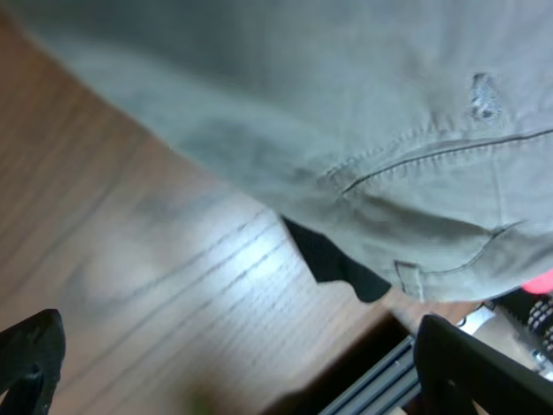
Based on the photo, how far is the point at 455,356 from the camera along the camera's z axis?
8.4 cm

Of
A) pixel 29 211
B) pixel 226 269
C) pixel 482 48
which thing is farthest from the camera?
pixel 226 269

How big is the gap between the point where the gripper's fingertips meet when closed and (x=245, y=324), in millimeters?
163

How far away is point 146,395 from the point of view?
0.246 meters

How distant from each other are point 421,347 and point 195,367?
191 mm

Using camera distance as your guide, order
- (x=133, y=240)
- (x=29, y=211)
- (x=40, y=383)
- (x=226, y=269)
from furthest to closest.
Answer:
1. (x=226, y=269)
2. (x=133, y=240)
3. (x=29, y=211)
4. (x=40, y=383)

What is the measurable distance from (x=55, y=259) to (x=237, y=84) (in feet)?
0.449

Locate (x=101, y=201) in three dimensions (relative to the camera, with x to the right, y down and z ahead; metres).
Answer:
(-0.091, -0.003, 0.188)

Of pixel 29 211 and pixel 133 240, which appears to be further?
pixel 133 240

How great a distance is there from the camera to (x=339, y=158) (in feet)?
0.558

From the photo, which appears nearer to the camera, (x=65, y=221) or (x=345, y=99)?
(x=345, y=99)

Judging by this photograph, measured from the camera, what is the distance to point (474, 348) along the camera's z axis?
0.262 ft

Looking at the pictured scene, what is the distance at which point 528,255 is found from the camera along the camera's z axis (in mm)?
208

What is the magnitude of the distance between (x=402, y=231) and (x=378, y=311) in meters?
0.120

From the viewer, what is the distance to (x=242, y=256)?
0.752ft

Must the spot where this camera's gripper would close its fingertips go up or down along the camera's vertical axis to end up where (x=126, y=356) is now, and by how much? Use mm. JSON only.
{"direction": "down", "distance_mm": 60}

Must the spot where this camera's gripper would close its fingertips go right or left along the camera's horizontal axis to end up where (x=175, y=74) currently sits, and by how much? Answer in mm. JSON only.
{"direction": "left", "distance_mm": 30}

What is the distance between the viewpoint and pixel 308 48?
0.442ft

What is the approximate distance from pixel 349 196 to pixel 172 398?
0.189 meters

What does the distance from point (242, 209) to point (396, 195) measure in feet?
0.275

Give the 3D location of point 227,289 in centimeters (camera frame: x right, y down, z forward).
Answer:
(-3.1, 5.2, 23.5)

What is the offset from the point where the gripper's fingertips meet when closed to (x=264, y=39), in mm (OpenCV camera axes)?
(5, -95, 39)

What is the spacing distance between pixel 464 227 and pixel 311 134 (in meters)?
0.098

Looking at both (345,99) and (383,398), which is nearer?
(345,99)

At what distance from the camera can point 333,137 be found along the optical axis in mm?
162

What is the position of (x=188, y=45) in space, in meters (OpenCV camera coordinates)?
(-0.033, -0.061, 0.137)

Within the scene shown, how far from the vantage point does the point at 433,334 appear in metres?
0.092
